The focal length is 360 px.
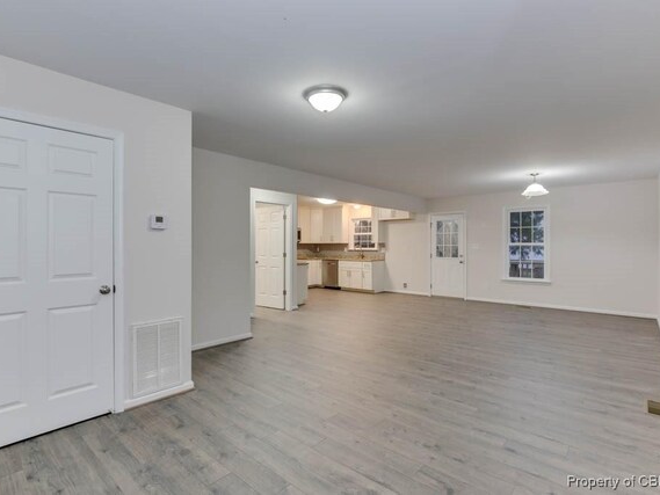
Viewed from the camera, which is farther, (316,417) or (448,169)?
(448,169)

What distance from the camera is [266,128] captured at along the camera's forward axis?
3566mm

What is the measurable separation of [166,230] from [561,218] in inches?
287

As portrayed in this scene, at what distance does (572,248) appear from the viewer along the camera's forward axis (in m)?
7.08

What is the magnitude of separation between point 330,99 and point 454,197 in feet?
21.6

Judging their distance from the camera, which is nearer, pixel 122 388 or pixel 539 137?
pixel 122 388

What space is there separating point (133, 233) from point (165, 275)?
0.43 meters

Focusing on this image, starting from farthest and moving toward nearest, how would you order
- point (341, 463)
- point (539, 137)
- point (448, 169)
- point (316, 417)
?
point (448, 169), point (539, 137), point (316, 417), point (341, 463)

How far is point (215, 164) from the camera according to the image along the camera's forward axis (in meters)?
4.46

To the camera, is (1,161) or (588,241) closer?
(1,161)

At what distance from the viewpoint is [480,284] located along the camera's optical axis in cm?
821

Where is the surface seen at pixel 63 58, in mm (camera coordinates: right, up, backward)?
(-1716, 1215, -2248)

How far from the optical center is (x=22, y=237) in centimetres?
229

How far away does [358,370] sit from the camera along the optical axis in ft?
12.1

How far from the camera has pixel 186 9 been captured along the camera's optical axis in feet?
5.86

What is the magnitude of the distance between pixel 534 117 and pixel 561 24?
151 centimetres

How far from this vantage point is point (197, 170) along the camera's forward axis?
14.0 ft

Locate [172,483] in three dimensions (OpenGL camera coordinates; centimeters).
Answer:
(-86, -129, -192)

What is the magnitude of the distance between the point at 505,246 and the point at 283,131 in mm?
6109

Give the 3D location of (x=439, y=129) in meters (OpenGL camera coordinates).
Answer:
(1.09, 1.19, -3.62)

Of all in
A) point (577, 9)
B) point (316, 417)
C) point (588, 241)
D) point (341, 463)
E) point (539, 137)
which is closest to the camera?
point (577, 9)

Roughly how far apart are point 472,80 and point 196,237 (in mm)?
3300

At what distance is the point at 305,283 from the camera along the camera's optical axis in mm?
7760
